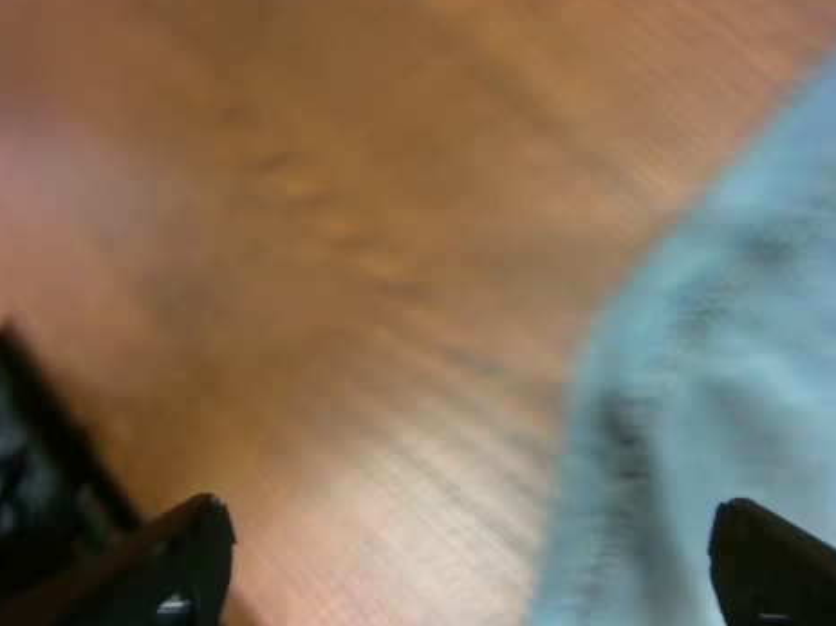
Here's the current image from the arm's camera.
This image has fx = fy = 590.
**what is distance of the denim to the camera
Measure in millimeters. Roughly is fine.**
201 mm

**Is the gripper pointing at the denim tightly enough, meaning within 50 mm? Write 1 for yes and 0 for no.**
0

